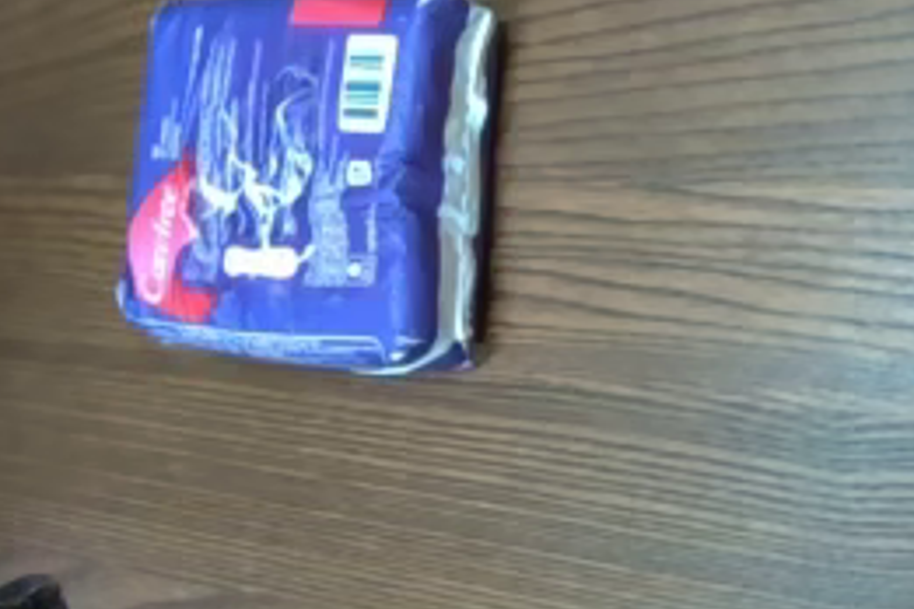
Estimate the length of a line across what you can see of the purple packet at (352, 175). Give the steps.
Actual span ≈ 12.9 cm
Edges: (137, 158), (482, 186)
Span in the image = √((482 - 137)² + (186 - 158)²) = 346 px
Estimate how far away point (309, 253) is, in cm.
38.0
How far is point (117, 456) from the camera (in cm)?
47.8
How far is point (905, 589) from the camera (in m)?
0.36
